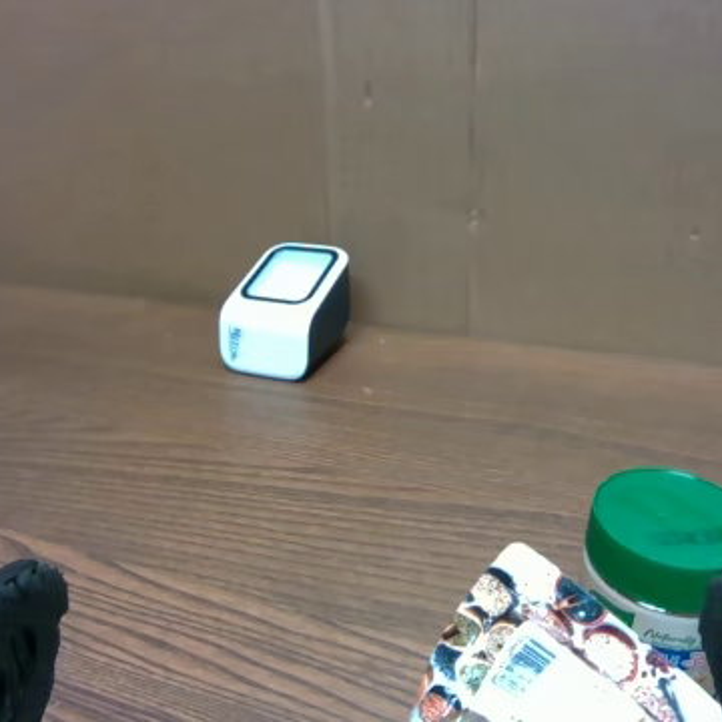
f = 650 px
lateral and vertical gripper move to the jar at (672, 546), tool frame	Right 4.3 inches and down 4.0 inches
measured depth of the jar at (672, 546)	10.0 inches
